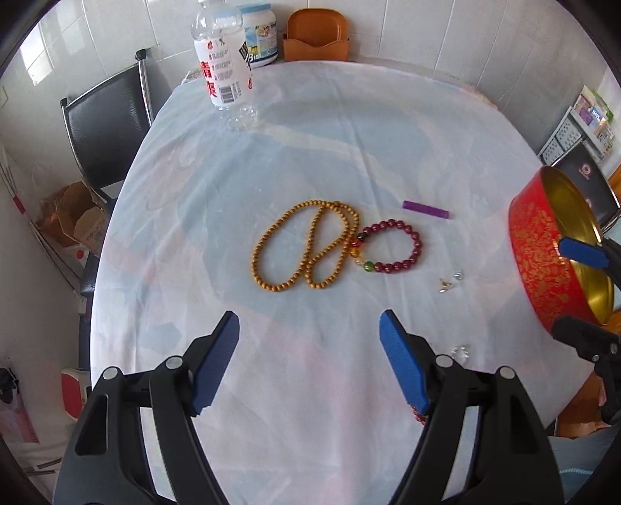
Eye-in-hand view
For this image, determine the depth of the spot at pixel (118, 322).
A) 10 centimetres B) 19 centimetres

B

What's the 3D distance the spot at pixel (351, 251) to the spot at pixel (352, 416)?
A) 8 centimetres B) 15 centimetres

B

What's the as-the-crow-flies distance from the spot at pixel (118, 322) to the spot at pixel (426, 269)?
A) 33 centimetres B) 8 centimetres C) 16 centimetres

A

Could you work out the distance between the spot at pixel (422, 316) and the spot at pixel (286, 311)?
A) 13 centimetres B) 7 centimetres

A

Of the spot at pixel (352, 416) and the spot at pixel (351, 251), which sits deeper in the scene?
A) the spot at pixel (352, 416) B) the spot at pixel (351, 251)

B

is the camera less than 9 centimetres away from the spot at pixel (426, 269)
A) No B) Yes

A

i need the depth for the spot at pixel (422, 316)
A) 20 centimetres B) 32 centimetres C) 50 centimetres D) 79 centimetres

A

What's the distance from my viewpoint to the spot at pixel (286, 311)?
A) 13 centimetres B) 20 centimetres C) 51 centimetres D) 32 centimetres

B

